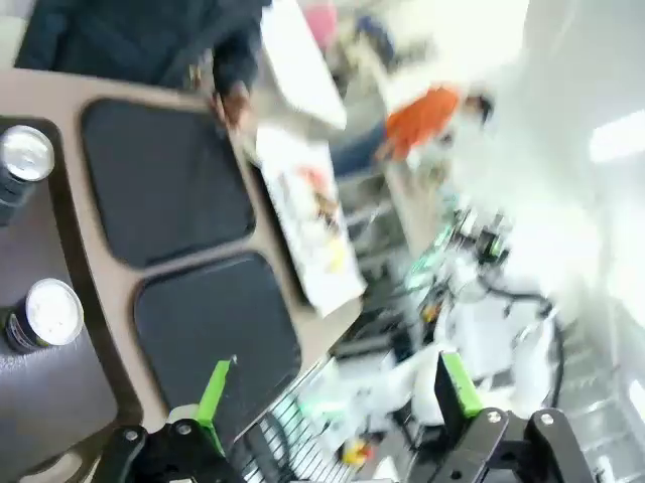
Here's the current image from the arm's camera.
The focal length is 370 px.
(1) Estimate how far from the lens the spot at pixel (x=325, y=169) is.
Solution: 95.0 cm
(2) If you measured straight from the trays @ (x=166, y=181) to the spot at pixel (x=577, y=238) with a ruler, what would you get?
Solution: 320.7 cm
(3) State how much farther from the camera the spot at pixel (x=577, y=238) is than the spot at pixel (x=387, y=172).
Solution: 74.0 cm
